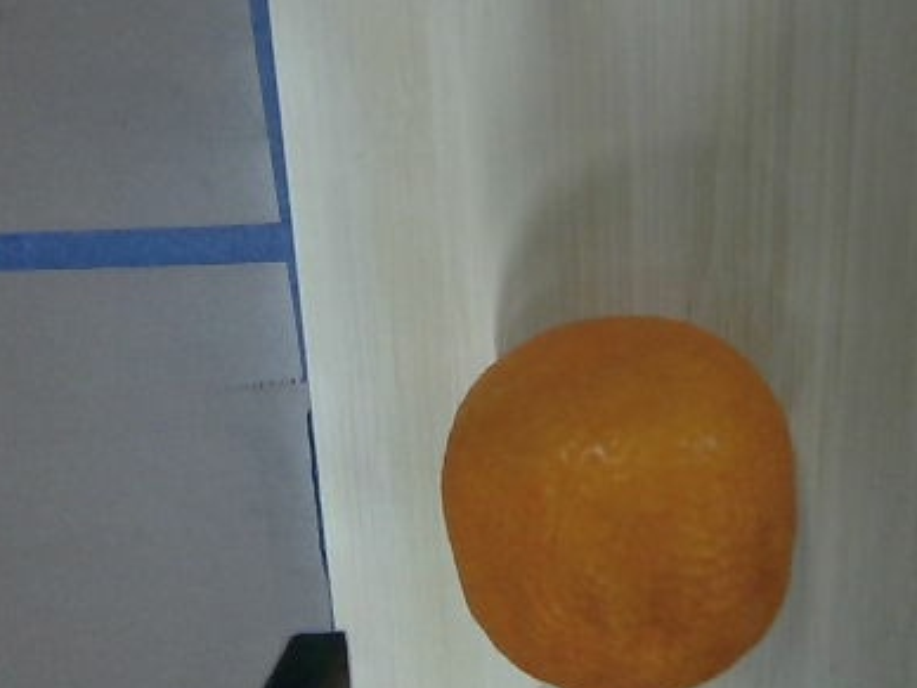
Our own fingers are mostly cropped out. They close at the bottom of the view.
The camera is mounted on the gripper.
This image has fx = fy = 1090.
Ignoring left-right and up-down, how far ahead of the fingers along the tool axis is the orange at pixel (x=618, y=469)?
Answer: Around 1.4 inches to go.
